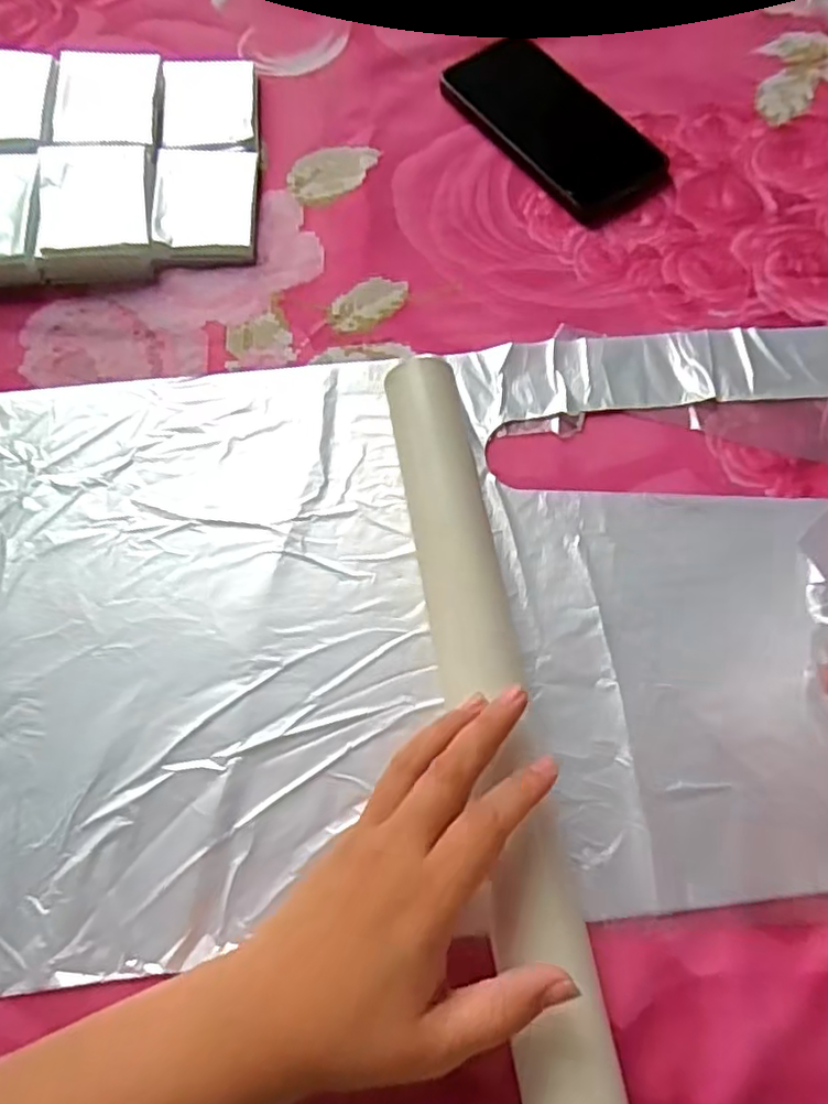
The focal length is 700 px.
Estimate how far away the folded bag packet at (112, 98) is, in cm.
46.9
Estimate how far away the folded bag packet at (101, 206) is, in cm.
43.8
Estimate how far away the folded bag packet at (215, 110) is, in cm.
47.7
